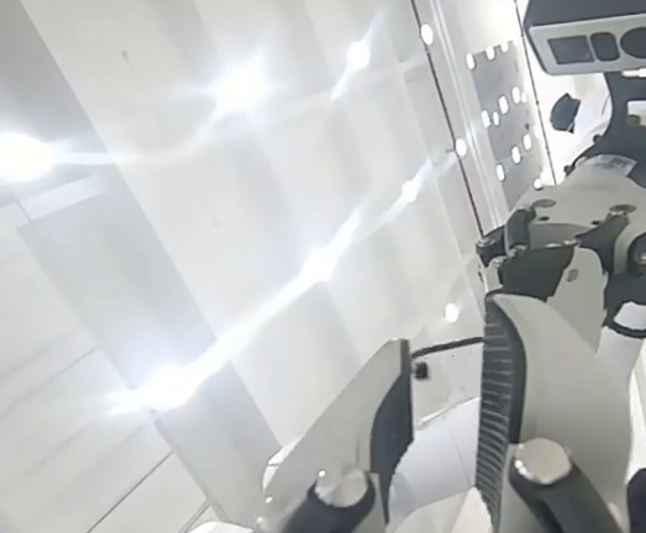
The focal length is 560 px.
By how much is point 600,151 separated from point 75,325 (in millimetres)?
4792

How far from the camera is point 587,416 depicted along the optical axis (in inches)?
3.45

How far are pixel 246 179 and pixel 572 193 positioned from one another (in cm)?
507.4

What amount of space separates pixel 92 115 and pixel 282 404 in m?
2.68

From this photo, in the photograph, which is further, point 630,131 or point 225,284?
point 225,284

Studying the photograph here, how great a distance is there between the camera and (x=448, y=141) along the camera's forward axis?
6968 mm

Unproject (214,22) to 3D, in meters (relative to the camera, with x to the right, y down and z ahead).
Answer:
(-0.826, -2.024, 5.295)

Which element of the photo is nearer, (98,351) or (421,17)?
(98,351)

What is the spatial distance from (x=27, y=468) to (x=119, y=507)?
705mm

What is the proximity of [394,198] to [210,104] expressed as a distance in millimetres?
2175

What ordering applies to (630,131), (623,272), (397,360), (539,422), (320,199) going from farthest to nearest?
(320,199)
(630,131)
(623,272)
(397,360)
(539,422)

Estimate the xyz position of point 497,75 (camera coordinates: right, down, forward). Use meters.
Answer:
(2.203, -2.321, 6.801)

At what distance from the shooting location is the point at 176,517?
4.75 metres

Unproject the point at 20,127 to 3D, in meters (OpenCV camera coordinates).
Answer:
(-2.119, -0.959, 4.797)

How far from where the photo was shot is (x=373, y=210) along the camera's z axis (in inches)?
240.62

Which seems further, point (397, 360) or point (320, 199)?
point (320, 199)

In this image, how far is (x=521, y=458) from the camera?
0.08m

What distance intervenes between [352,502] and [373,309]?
232.59 inches

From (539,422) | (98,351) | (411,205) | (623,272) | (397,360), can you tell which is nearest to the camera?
(539,422)

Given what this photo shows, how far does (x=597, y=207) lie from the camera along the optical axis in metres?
0.24

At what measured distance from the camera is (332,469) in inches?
3.50

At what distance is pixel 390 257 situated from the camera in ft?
20.38

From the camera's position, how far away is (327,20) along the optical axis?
605.9 centimetres
